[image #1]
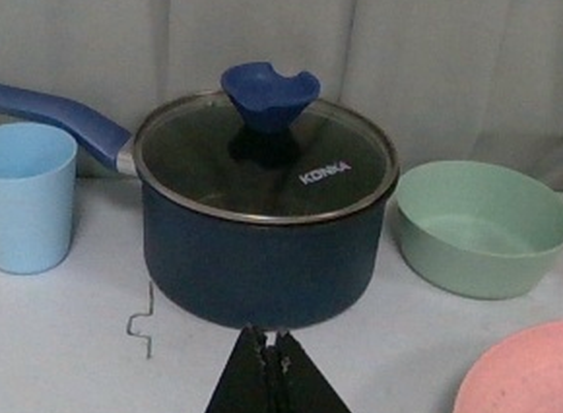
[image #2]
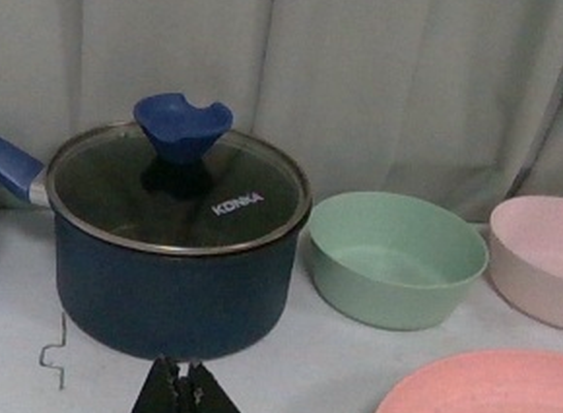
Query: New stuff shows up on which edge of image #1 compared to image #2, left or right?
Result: Left
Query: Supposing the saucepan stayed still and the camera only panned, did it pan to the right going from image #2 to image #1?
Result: No
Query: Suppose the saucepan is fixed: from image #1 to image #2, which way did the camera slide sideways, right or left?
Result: Right
